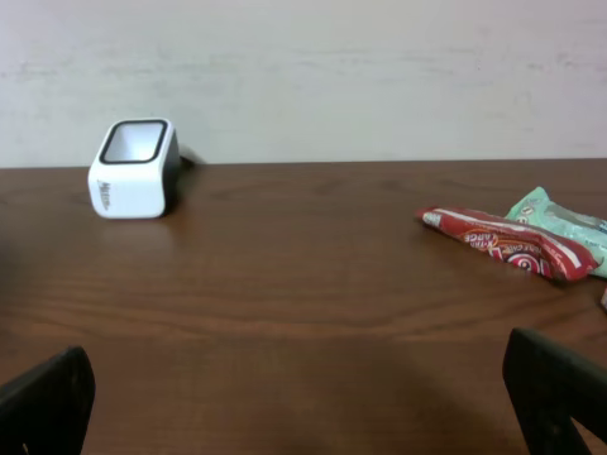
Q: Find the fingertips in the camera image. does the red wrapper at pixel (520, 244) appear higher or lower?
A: higher
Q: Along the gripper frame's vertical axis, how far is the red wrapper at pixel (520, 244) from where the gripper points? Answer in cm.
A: down by 9.8 centimetres
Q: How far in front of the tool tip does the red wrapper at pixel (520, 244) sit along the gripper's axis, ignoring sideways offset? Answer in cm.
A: 26.0 centimetres
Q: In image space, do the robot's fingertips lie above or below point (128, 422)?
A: above
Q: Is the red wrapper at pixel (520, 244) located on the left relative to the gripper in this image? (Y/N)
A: N
